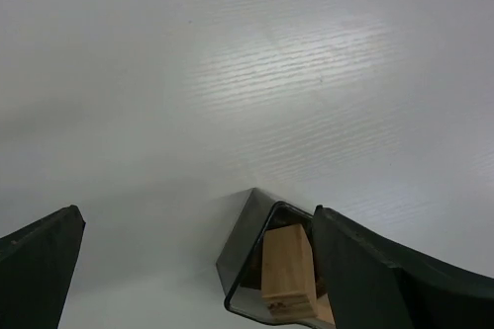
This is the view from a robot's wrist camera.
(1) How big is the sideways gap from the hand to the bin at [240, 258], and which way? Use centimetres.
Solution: It comes to 2.6 centimetres to the right.
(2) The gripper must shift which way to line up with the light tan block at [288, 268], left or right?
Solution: That's right.
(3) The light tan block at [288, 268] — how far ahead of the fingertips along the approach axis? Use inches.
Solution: 1.2 inches more.
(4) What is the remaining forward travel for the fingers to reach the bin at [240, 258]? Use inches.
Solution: 1.6 inches or so.
